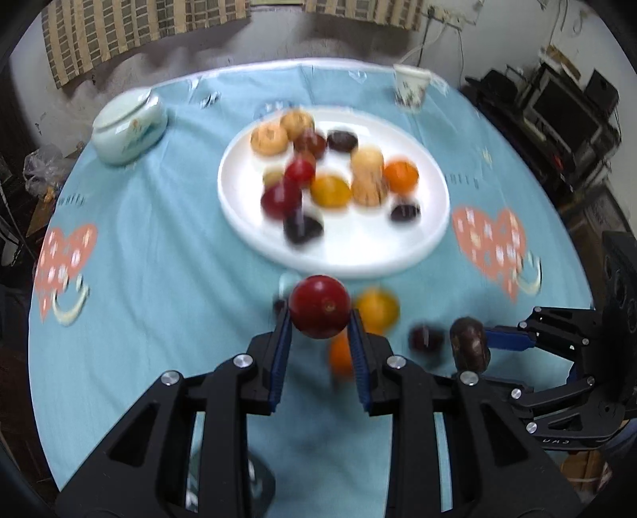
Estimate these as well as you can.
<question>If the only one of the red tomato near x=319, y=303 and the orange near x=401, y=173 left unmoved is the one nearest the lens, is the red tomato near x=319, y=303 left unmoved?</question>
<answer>yes</answer>
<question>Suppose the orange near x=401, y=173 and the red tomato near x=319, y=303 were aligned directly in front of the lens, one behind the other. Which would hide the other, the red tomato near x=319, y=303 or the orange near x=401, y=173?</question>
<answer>the red tomato</answer>
